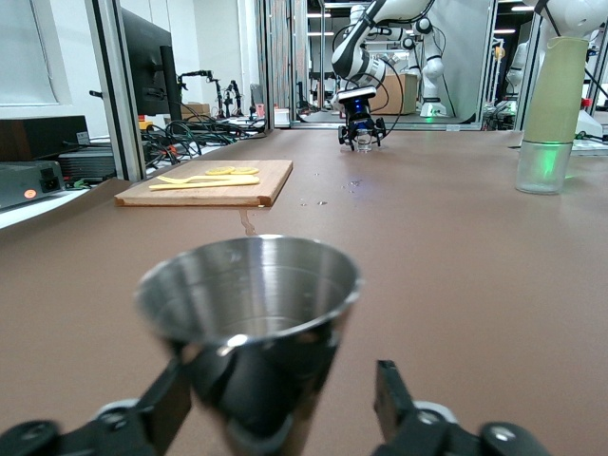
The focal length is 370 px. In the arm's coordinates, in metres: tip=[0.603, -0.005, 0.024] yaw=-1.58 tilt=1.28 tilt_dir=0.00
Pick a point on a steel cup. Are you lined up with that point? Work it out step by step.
Steel cup: pixel (249, 313)
Spot straight below the gripper: (284, 371)
Offset right in the picture ~ -0.015 m
Offset up in the picture ~ 0.007 m
Picture right, in the arm's axes = (cos(yaw), sin(yaw)) = (cos(-1.58), sin(-1.58)) = (-0.009, -1.000)
Picture up, in the arm's axes = (-sin(yaw), cos(yaw)) = (1.000, -0.009)
Move = offset right * picture right + offset up * picture up = -0.015 * (-0.009, -1.000) + 0.007 * (1.000, -0.009) = (0.007, 0.015) m
Goal = tip + move = (0.603, -0.005) + (0.007, 0.015) = (0.610, 0.010) m
Length of the move = sqrt(0.007**2 + 0.015**2) = 0.017 m
Lined up (within 0.02 m)? 0.017 < 0.02, so yes
